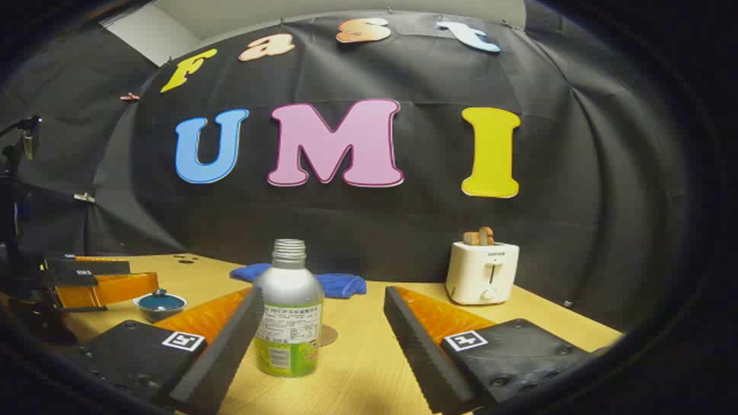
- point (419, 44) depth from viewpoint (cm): 58.5
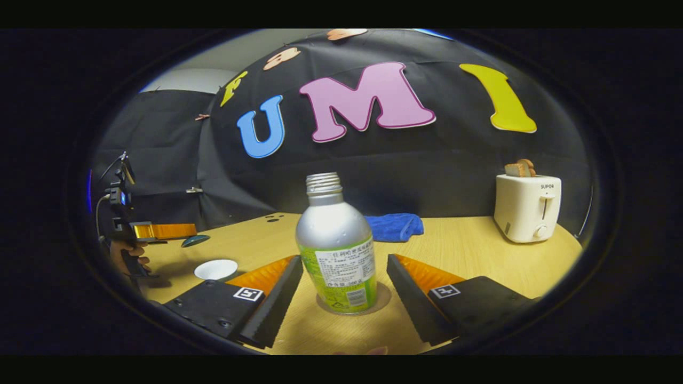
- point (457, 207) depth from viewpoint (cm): 40.1
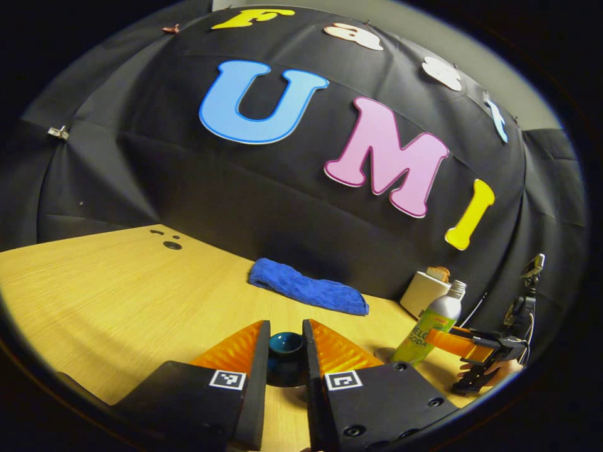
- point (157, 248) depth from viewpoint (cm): 40.7
